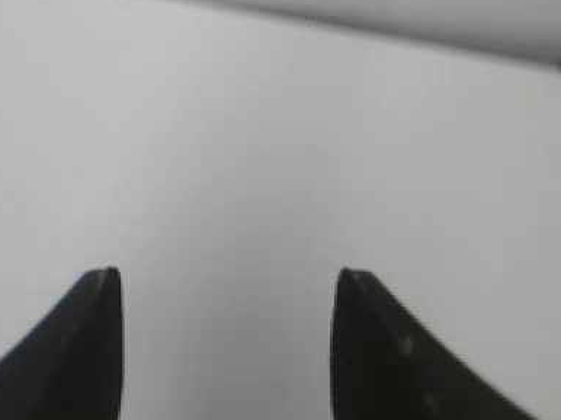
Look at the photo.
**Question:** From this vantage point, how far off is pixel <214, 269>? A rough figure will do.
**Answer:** 33cm

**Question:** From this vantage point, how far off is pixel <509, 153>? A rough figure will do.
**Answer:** 36cm

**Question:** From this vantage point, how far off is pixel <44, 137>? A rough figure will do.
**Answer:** 36cm

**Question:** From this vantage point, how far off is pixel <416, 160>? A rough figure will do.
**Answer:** 36cm

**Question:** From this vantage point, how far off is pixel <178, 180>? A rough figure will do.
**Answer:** 35cm

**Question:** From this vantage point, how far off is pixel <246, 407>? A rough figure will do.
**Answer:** 31cm

